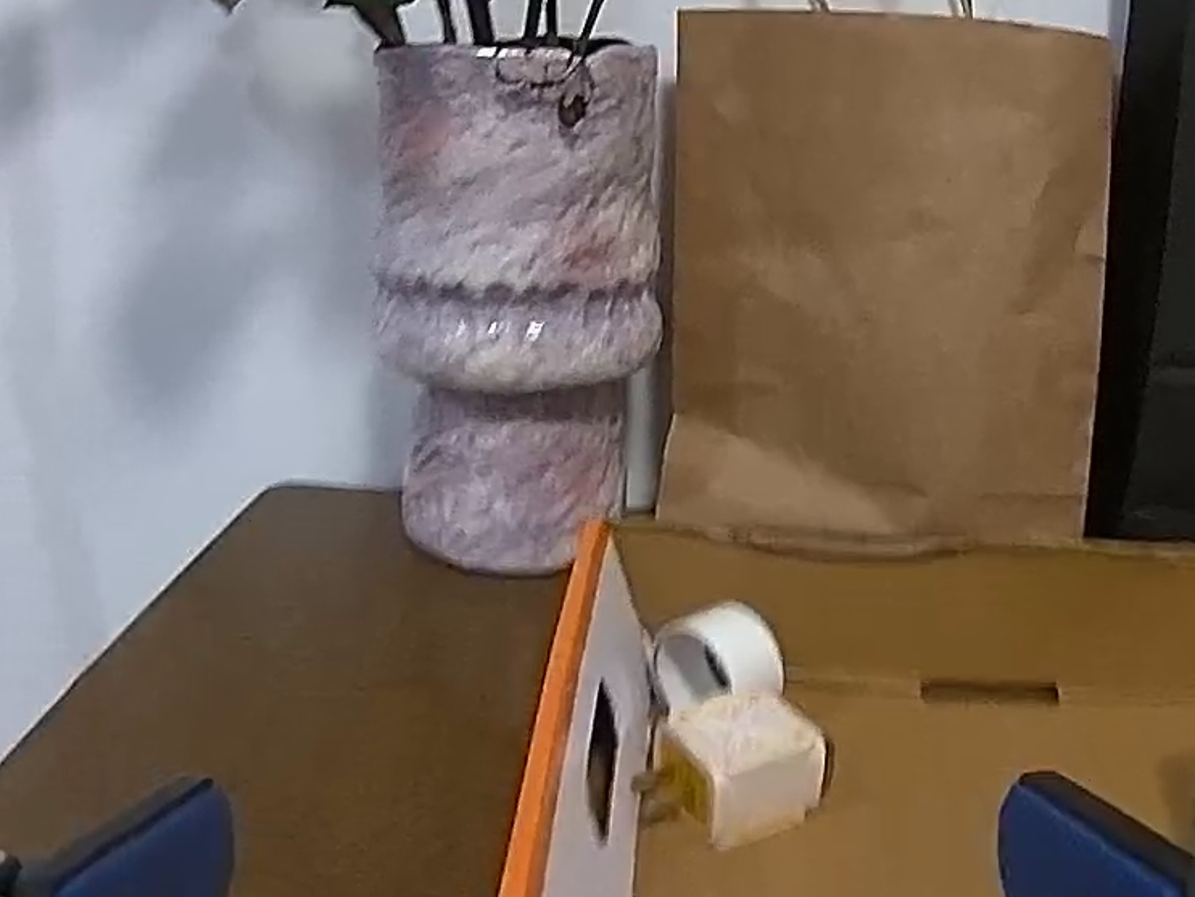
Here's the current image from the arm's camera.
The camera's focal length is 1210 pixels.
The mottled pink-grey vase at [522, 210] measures 12.6 cm across.
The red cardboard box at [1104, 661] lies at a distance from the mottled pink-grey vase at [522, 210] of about 30.3 cm.
